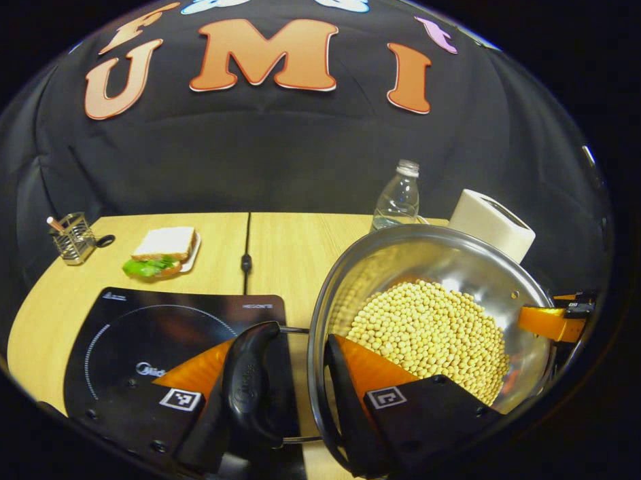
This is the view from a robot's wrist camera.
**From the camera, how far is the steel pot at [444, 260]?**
238 mm.

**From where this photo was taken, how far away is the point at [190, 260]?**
333 mm.

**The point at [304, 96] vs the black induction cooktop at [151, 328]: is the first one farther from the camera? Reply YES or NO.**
YES.

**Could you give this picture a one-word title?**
Kitchen

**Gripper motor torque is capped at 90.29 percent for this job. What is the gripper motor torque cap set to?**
The gripper motor torque is capped at 90.29 percent.

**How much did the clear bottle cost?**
I can't tell the bottle's price from a photo.

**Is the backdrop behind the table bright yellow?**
No, it's black.

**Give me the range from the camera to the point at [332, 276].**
150 mm.

